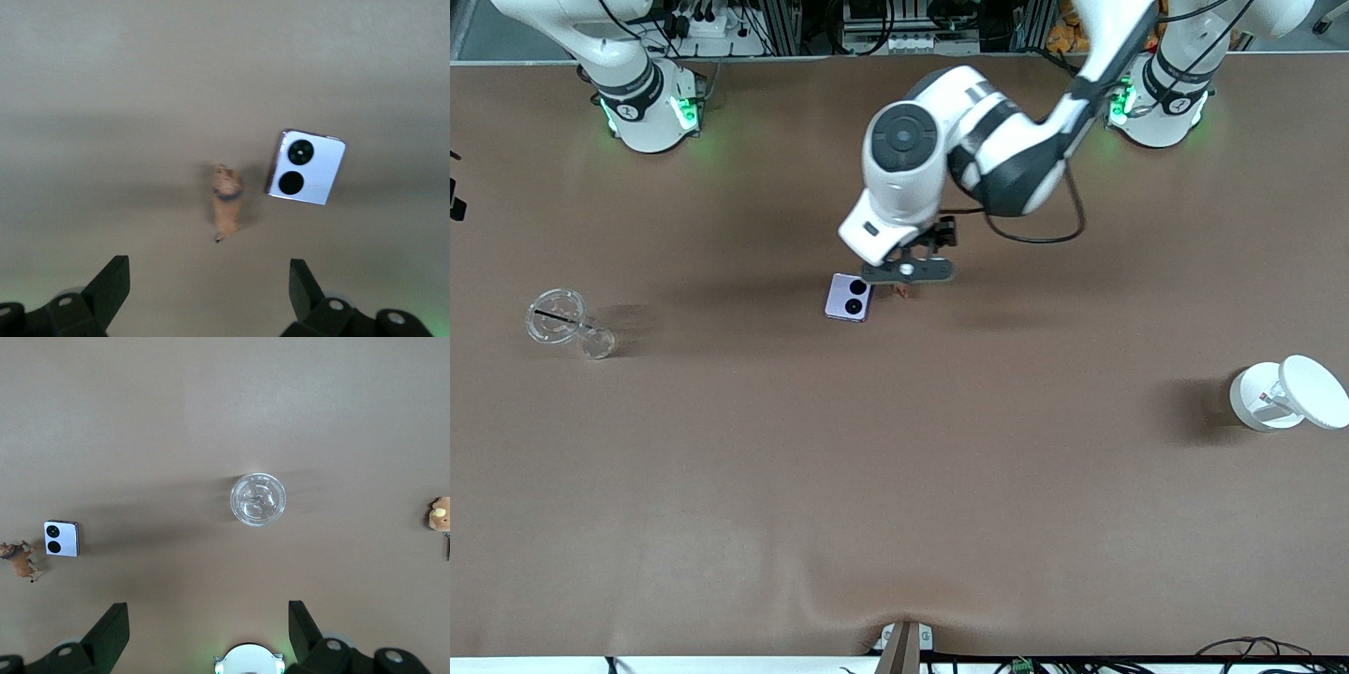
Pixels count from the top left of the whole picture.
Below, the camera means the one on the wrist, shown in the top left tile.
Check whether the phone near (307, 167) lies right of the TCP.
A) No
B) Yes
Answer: B
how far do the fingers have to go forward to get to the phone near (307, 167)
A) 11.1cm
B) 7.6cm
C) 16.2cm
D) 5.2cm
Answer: C
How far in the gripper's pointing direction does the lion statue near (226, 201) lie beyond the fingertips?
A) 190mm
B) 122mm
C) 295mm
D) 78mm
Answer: B
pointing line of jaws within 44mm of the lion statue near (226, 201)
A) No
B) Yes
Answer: B
